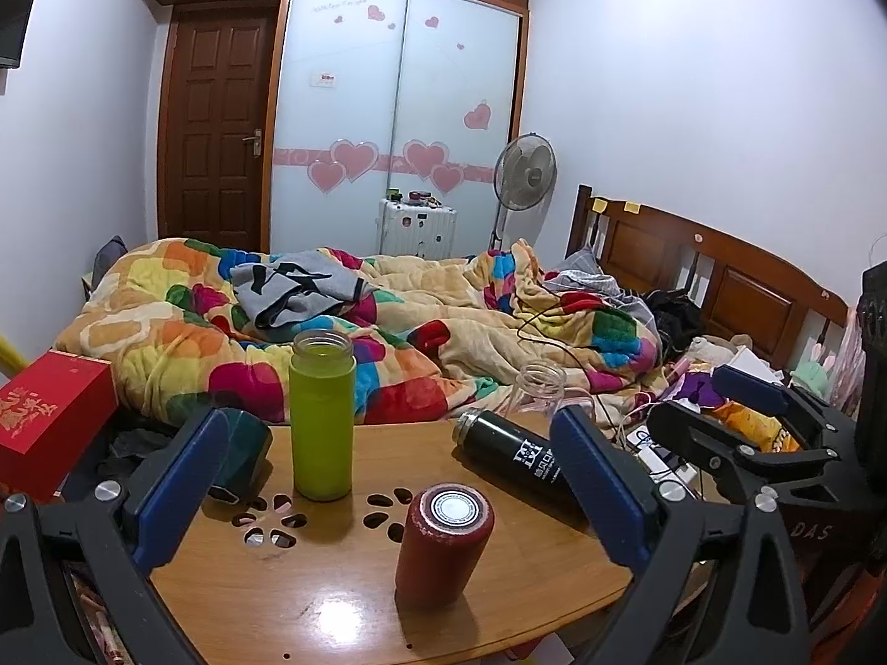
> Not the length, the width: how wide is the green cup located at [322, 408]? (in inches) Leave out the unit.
2.4
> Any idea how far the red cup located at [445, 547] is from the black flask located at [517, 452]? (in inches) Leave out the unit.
8.7
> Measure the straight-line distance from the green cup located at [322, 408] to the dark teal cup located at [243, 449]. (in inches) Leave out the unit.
4.3
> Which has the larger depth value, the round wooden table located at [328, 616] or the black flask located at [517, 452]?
black flask
